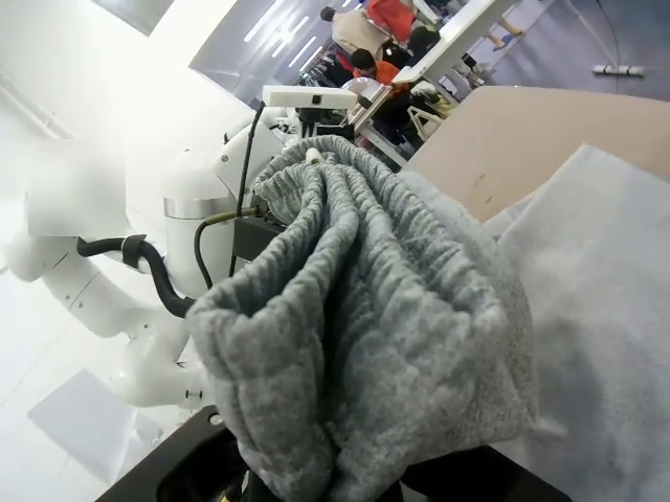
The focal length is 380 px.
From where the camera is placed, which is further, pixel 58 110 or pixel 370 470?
pixel 58 110

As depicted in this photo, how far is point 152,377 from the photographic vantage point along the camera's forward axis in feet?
2.08

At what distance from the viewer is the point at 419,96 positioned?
293.9 cm

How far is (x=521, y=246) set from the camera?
29.6cm

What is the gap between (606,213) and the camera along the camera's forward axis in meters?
0.23

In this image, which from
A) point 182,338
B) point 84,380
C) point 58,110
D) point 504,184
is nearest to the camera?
point 504,184

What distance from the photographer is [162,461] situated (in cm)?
8.0

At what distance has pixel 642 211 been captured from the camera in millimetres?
202

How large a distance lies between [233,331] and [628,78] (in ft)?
7.66

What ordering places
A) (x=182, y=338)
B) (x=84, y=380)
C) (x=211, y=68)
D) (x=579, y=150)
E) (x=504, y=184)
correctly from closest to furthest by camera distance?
(x=579, y=150)
(x=504, y=184)
(x=182, y=338)
(x=84, y=380)
(x=211, y=68)

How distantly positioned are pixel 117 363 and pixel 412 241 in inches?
28.13

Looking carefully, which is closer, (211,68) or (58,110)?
(58,110)

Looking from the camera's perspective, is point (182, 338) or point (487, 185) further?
point (182, 338)

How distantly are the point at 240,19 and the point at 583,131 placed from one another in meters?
4.51

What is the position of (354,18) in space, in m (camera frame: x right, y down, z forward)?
(0.208, -2.543, 3.395)

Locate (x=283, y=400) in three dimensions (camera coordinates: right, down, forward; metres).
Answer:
(-0.011, 0.029, 0.075)

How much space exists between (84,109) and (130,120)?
65.8cm

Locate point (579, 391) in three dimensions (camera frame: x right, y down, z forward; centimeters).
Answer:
(14.3, 7.6, 17.9)

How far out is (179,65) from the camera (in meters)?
3.46

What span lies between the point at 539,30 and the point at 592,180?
3.90m

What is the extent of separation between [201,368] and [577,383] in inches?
26.89

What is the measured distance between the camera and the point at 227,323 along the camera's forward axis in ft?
0.23

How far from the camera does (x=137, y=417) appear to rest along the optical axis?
106.9 centimetres
